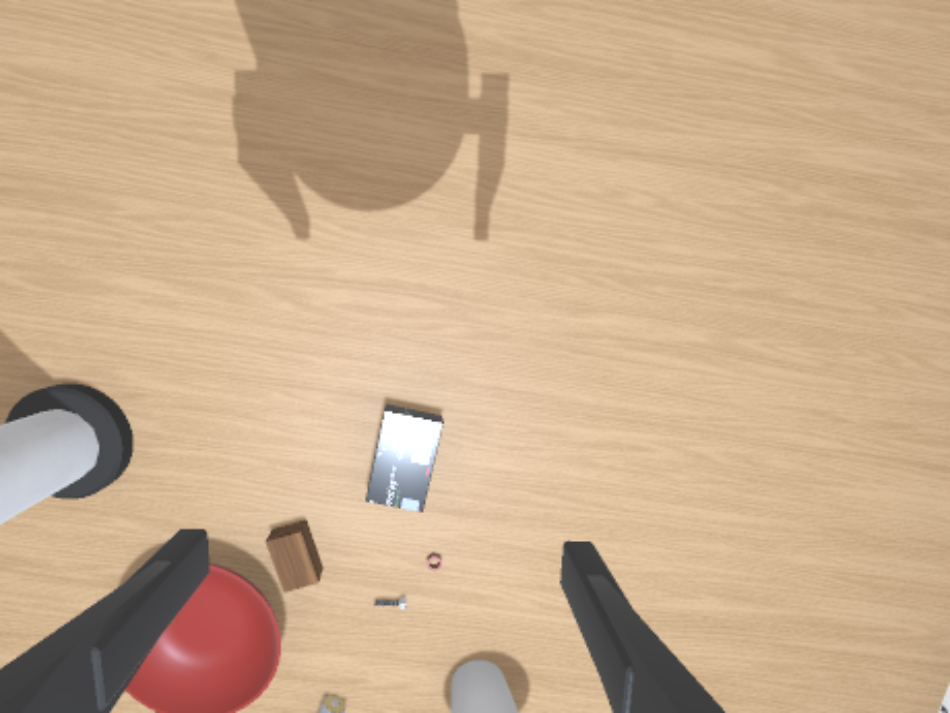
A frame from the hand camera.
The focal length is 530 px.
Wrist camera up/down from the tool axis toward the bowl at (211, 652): down
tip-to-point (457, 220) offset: right: 3.0 cm / up: 11.2 cm / forward: 30.7 cm
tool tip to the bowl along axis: 28.6 cm
